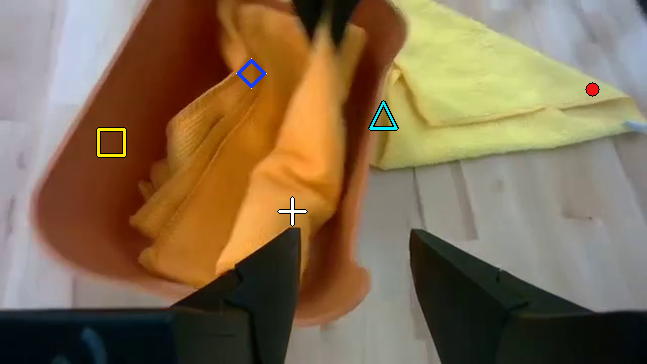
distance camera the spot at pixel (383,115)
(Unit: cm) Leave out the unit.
26.8
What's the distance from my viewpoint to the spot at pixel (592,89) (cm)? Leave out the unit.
33.0
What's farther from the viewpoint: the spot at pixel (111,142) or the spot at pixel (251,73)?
spot at pixel (251,73)
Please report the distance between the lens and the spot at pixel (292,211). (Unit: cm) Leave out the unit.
19.0
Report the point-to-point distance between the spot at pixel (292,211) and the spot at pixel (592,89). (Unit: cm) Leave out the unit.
34.2
